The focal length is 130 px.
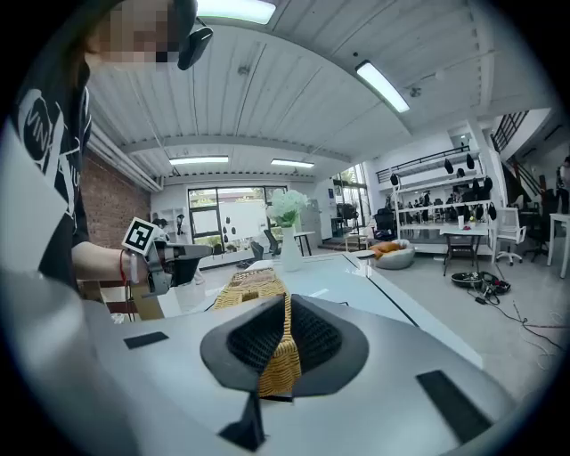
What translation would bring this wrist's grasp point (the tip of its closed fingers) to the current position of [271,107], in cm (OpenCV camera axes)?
(-25.6, -201.9, 161.4)

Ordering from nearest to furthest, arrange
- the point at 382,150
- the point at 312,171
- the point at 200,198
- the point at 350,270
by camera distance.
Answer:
the point at 350,270
the point at 382,150
the point at 200,198
the point at 312,171

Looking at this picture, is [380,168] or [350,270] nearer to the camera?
[350,270]

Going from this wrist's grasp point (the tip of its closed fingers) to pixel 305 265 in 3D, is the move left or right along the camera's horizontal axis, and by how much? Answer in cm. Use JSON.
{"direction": "right", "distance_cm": 10.2}

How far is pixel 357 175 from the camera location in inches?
202.75

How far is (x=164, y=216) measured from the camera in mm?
3085

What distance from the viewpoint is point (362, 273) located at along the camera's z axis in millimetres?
483

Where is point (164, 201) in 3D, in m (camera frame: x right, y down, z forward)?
(-3.666, -0.813, 3.130)

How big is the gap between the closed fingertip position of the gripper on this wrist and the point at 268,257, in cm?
440.6

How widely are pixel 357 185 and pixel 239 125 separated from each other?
4.91m

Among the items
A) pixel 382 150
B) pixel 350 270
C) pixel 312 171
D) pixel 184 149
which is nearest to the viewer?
pixel 350 270

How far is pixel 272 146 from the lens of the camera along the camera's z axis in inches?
105.00

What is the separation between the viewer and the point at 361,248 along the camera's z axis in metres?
3.28

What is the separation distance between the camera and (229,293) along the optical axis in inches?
10.88

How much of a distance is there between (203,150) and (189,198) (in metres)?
1.90

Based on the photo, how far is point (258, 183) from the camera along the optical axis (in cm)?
461.8

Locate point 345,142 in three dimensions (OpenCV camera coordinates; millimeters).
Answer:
(1465, -2191, 2921)

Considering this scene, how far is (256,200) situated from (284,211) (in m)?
4.44

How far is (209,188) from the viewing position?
3960 mm

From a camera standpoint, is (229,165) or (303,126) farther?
(229,165)

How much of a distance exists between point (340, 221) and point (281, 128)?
4332 mm

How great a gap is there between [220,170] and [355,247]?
4.70 m

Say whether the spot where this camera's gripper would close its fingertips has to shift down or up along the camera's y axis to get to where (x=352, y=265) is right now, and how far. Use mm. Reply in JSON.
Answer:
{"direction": "down", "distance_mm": 123}

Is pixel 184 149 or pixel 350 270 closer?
pixel 350 270

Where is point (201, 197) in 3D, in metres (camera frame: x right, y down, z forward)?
(-2.768, -1.025, 3.849)

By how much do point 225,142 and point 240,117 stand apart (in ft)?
2.02

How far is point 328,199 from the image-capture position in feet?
17.43
